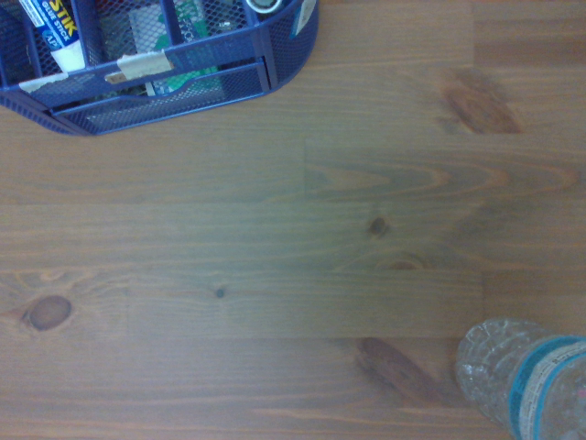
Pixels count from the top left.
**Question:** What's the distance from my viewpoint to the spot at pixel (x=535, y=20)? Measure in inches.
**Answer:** 14.8 inches

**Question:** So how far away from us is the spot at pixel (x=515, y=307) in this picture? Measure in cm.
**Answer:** 36.8 centimetres

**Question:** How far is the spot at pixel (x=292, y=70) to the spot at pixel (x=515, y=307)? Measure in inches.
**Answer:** 8.4 inches

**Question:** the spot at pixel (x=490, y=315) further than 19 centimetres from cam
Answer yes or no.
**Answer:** Yes

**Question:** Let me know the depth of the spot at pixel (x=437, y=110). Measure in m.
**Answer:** 0.374 metres

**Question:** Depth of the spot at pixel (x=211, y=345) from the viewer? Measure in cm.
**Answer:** 36.8 centimetres

